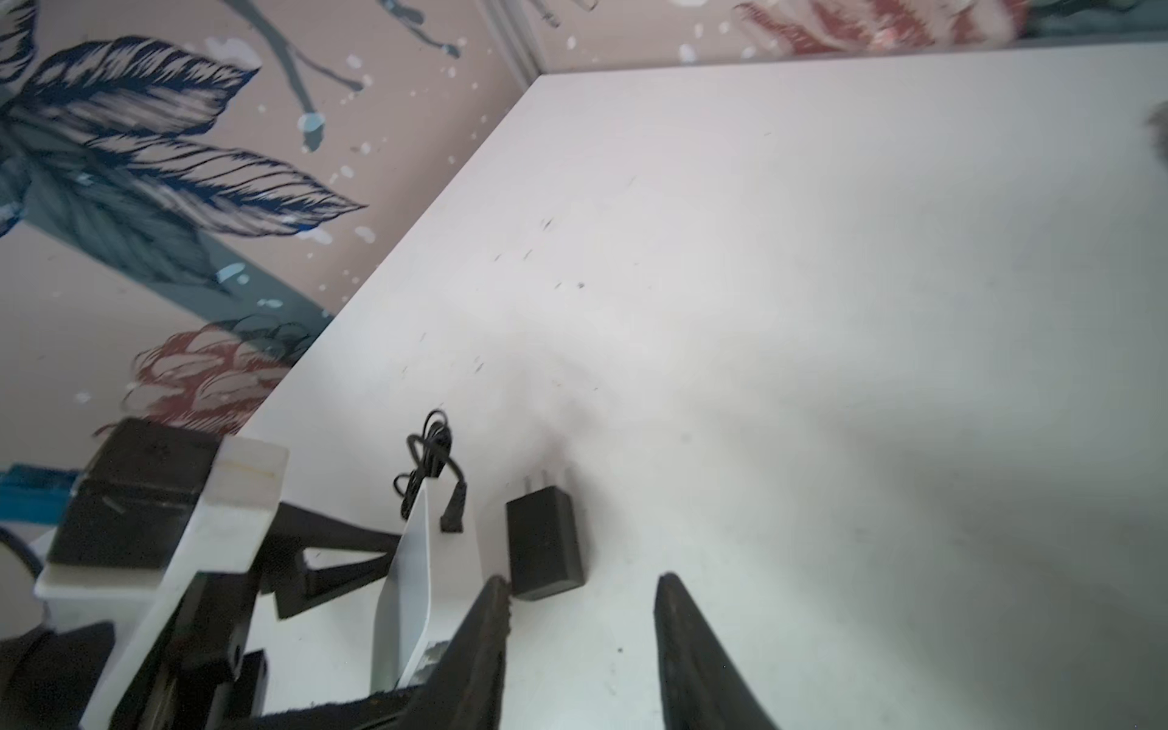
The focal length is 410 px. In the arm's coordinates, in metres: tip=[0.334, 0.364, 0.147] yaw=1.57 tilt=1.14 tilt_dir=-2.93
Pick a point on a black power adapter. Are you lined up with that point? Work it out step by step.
Black power adapter: pixel (541, 523)
Going straight down, the gripper lands at: (697, 633)
Error right in the image ≈ -0.075 m
Error up in the image ≈ 0.051 m
Image right, in the arm's axes = (cos(yaw), sin(yaw)) = (cos(1.57), sin(1.57)) = (0.001, 1.000)
Image up, in the arm's axes = (-sin(yaw), cos(yaw)) = (-1.000, 0.001)
Move = error right * image right + error up * image up = -0.075 * (0.001, 1.000) + 0.051 * (-1.000, 0.001) = (-0.051, -0.075) m
Target = tip + move = (0.334, 0.364) + (-0.051, -0.075) = (0.283, 0.289) m
Distance to move = sqrt((-0.051)^2 + (-0.075)^2) = 0.091 m
Lined up (within 0.02 m)? 0.091 >= 0.02, so no
